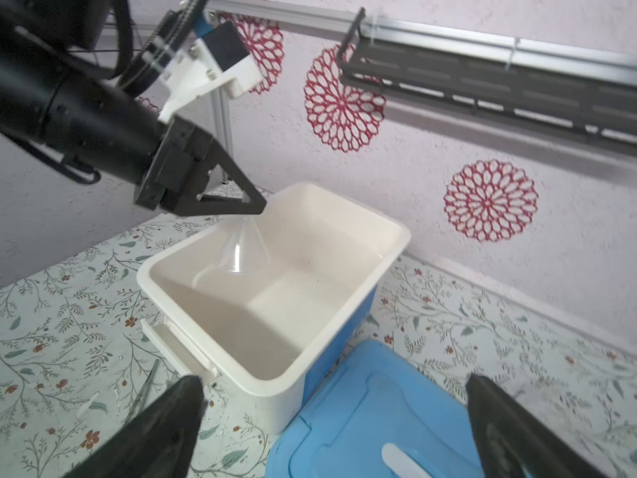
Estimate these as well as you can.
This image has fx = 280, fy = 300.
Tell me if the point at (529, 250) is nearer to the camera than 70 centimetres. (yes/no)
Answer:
yes
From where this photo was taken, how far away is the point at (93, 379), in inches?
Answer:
I'd say 16.4 inches.
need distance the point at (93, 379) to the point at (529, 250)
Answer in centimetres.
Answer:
Roughly 78.0 centimetres in a straight line.
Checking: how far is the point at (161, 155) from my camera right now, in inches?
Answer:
Close to 7.6 inches.
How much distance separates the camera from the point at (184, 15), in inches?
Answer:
Maybe 7.9 inches.
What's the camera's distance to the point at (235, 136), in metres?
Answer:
The camera is 0.857 metres from the point at (235, 136).
